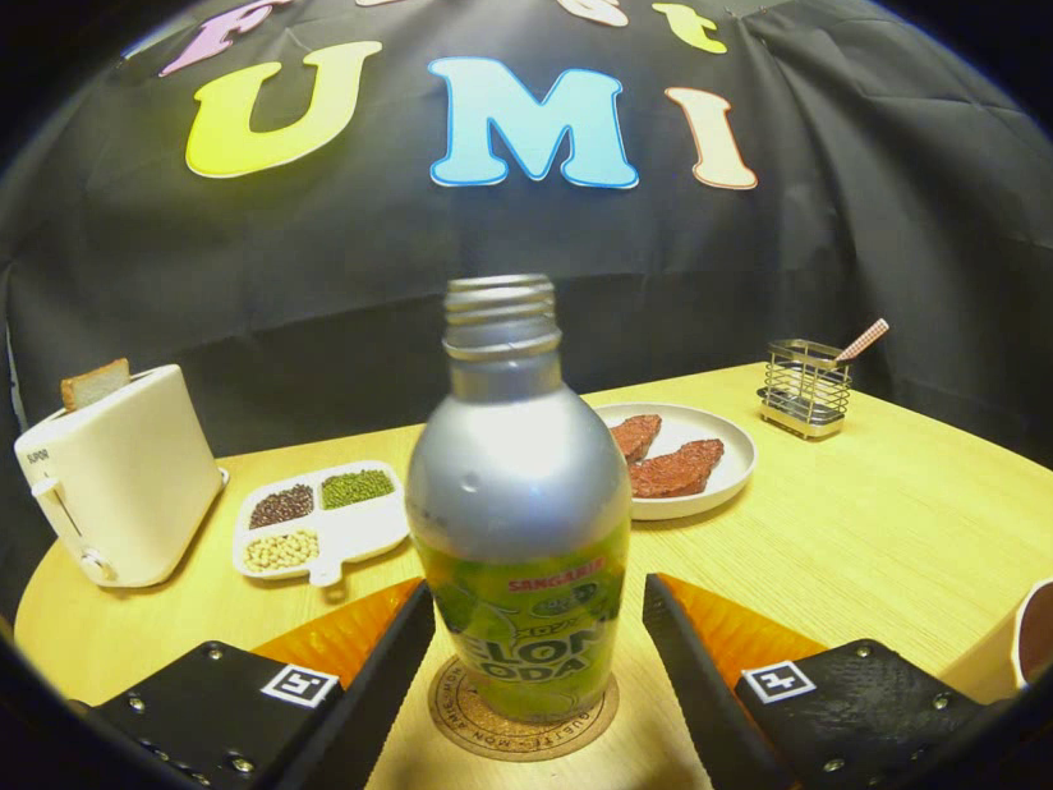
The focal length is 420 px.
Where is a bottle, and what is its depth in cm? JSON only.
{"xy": [520, 482], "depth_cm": 8.8}
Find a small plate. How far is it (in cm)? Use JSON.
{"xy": [690, 425], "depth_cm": 41.2}
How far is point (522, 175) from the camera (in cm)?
51.4
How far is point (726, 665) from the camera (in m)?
0.081
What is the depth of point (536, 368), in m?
0.095
